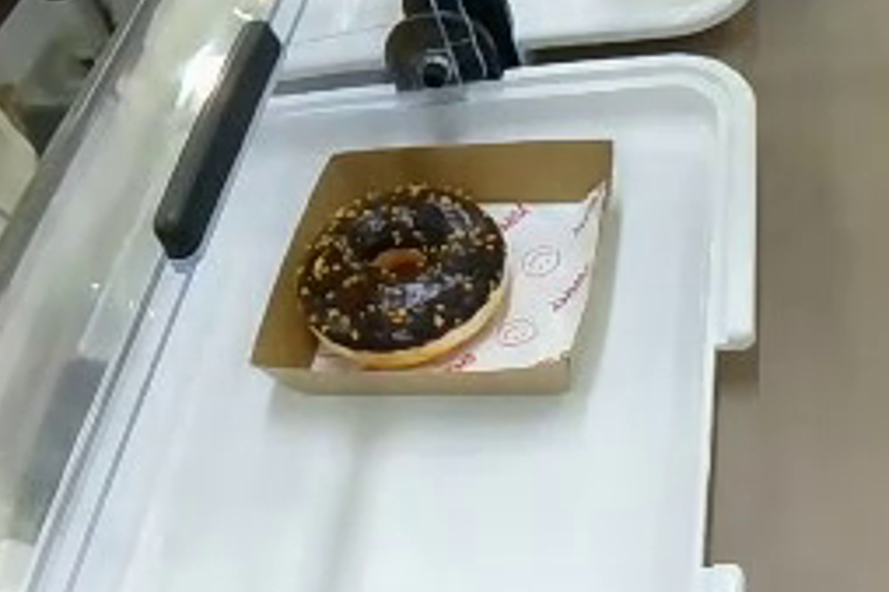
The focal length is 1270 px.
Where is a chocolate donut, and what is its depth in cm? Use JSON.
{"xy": [404, 278], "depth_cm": 54.4}
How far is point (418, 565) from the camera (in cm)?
47.4
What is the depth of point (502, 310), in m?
0.541
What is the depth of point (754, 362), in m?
0.512
